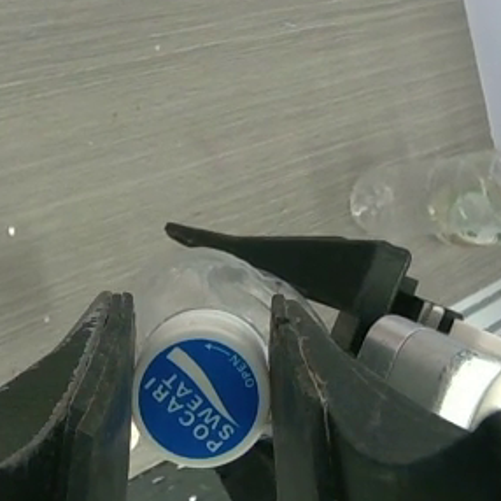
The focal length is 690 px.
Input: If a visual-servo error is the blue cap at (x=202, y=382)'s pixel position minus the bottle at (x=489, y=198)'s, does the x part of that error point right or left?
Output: left
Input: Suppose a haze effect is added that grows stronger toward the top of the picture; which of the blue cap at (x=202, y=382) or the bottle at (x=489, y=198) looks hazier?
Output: the bottle
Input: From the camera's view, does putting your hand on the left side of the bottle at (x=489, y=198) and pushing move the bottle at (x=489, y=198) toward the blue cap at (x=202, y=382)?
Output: no
